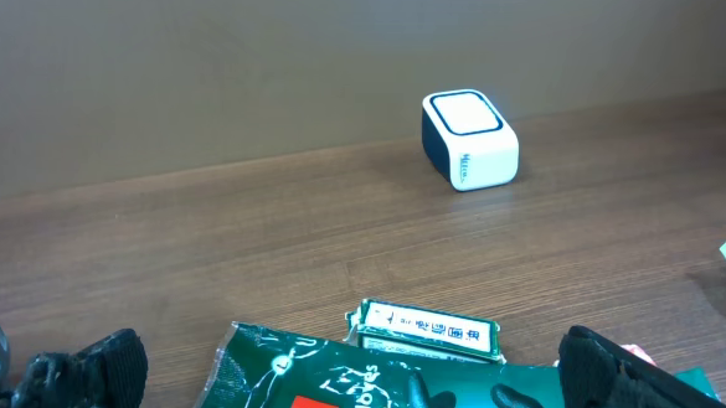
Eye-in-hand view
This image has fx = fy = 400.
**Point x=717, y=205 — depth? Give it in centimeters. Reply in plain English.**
Its depth is about 43.4 centimeters.

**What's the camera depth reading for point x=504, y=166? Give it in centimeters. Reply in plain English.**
I'd estimate 48.5 centimeters.

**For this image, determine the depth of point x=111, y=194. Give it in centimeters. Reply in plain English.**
Depth: 54.2 centimeters.

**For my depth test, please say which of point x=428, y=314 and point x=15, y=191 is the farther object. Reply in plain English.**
point x=15, y=191

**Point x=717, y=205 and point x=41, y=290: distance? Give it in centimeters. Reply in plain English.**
Roughly 69.8 centimeters.

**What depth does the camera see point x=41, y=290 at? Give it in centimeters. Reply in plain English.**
Somewhere near 37.9 centimeters.

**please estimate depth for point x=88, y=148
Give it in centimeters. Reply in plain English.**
Somewhere near 55.2 centimeters.

